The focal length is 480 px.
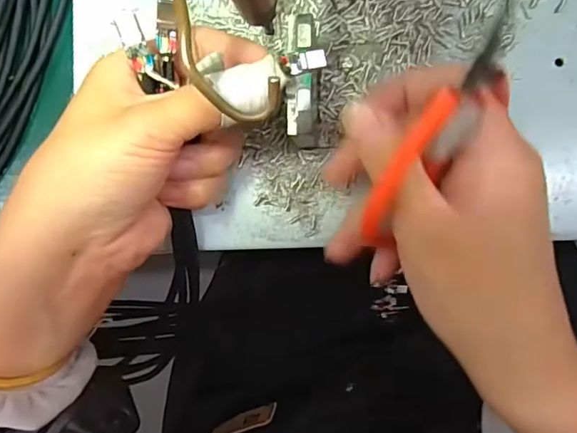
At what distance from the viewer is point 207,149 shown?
7.96 inches

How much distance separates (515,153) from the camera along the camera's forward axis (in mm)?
156

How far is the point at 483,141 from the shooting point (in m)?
0.157

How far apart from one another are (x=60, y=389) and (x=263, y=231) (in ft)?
0.367

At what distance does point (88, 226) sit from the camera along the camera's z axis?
17.5 cm

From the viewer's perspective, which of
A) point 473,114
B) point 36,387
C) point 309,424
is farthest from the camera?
point 309,424

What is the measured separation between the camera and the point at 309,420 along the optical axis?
0.350 meters

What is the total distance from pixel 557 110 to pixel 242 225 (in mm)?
158

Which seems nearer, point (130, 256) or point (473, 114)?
point (473, 114)

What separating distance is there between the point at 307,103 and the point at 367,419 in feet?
0.771

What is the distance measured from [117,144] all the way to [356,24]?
12.7cm

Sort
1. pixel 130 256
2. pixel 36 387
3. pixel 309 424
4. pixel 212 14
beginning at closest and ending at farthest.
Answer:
pixel 130 256 < pixel 36 387 < pixel 212 14 < pixel 309 424

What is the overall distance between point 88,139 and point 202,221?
0.079 meters

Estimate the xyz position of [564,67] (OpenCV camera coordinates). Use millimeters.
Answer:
(128, -70, 217)

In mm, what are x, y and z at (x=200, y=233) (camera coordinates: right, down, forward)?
(-43, 8, 240)

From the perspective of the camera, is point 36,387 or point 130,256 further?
point 36,387

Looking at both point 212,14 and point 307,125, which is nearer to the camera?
point 307,125

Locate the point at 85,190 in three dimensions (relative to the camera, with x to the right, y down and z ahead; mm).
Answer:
(-70, -9, 170)

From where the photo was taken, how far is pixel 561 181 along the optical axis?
0.712 ft

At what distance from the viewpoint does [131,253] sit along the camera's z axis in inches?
7.57

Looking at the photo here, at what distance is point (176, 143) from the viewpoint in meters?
0.178

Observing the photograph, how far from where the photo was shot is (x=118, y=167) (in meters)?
0.171

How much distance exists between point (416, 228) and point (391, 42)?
0.108m
